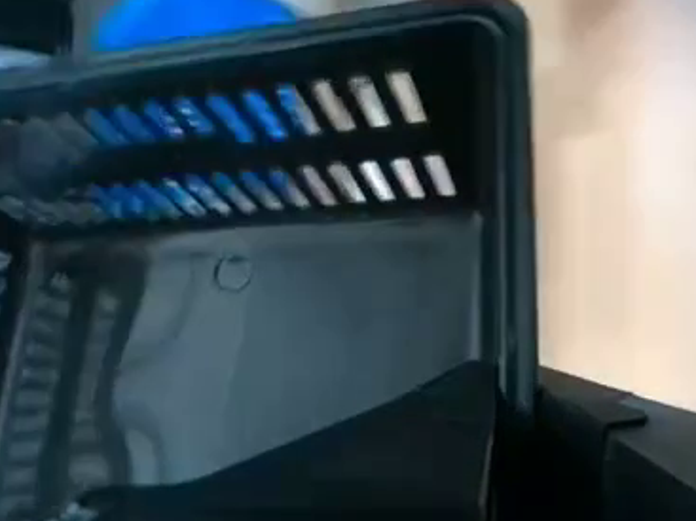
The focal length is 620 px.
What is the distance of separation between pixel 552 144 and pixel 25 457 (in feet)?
1.072

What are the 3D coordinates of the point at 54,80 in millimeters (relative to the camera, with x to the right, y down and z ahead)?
(-77, -48, 179)

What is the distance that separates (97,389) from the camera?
23.5 cm

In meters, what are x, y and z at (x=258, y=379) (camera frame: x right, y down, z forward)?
(-0.029, 0.041, 0.213)

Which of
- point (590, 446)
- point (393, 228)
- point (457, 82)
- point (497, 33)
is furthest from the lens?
point (393, 228)

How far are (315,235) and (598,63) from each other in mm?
247

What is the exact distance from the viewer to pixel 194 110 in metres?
0.181

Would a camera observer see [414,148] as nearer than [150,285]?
Yes

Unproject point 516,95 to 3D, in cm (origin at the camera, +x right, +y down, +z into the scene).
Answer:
(3.3, -3.2, 11.9)

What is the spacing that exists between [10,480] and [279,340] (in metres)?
0.112

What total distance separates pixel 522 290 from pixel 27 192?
19.9cm

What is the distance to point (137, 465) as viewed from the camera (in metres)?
0.218

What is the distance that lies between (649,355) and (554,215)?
0.359 feet

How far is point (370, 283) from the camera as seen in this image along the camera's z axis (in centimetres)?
20.7

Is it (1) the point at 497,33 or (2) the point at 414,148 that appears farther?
(2) the point at 414,148

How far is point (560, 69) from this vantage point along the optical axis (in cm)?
38.9

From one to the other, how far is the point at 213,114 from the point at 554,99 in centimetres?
27.8

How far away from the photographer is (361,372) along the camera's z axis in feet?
0.651

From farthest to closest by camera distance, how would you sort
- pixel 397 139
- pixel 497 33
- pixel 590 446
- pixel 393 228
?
pixel 393 228, pixel 397 139, pixel 497 33, pixel 590 446

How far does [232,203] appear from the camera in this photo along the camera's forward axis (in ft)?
0.729

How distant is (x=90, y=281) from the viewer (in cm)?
25.1

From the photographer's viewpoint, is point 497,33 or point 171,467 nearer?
point 497,33

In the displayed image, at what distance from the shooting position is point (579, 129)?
1.222ft
